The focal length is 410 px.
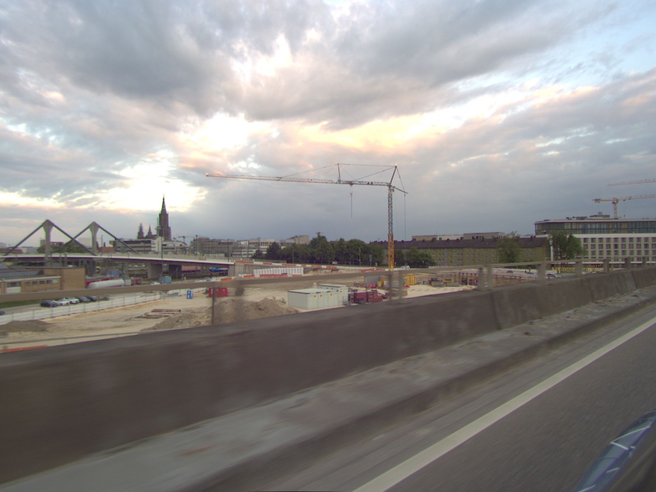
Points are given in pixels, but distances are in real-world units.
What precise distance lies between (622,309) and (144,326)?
2359 inches

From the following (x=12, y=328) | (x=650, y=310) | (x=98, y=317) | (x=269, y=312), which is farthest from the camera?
(x=98, y=317)

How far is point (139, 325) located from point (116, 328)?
11.5 feet

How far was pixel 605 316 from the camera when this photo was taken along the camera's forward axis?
7973mm

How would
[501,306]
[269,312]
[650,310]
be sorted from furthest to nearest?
1. [269,312]
2. [650,310]
3. [501,306]

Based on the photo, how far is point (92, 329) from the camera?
179ft

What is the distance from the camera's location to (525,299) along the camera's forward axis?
728 cm

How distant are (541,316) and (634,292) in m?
6.05

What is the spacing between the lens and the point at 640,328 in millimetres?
7746

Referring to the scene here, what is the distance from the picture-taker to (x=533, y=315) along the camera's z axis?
733cm

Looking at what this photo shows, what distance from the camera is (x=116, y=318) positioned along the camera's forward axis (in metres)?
72.7

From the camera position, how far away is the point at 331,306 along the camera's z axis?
240ft

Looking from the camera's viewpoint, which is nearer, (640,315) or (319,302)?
(640,315)

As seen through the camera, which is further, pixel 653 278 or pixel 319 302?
pixel 319 302

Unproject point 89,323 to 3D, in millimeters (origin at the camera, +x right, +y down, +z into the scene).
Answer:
(-41398, 13042, 67721)

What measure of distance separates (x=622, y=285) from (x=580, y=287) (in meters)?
3.36

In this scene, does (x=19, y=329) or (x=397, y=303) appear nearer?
(x=19, y=329)

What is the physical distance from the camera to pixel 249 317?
46.3 meters

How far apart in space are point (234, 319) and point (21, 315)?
174 ft

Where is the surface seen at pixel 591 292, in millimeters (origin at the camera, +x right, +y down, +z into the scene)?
(5925, 1003, 9724)

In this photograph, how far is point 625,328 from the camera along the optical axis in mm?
7787

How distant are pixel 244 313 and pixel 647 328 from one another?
42.2 metres

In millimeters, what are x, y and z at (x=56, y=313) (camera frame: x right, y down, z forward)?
(-51772, 12340, 73853)
